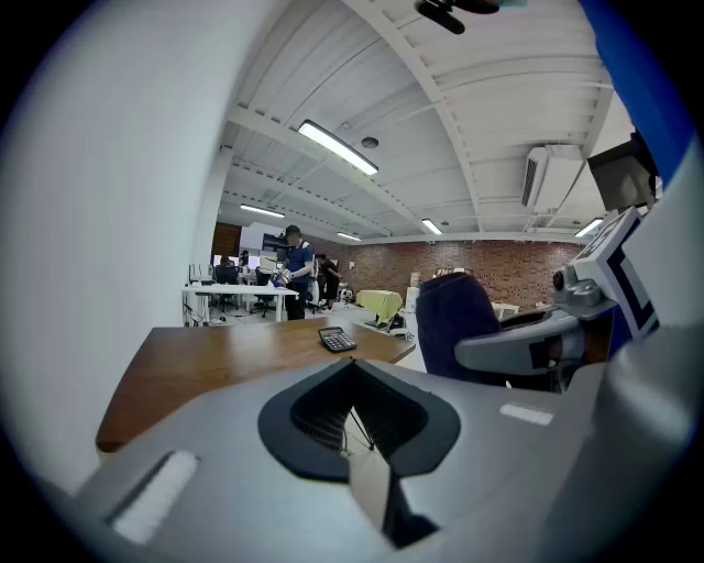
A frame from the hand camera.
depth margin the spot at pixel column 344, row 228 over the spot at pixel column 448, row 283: 565 cm.
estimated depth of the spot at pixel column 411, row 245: 552 cm.
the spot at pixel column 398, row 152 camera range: 206 cm.
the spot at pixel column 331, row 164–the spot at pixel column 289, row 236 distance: 134 cm.
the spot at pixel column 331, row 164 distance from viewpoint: 229 cm.
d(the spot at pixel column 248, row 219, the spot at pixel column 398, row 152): 486 cm.
